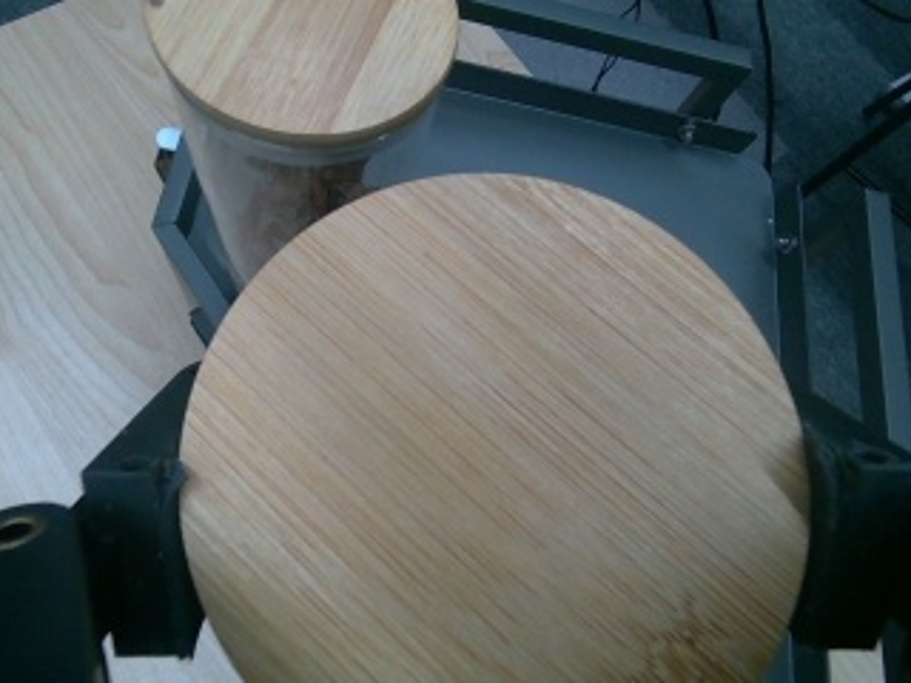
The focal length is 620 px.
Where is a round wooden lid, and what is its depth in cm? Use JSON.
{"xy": [493, 499], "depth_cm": 7.1}
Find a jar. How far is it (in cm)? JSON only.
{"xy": [306, 78], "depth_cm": 12.8}
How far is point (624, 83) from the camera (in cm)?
132.7
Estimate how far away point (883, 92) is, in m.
1.448
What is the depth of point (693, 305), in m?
0.074
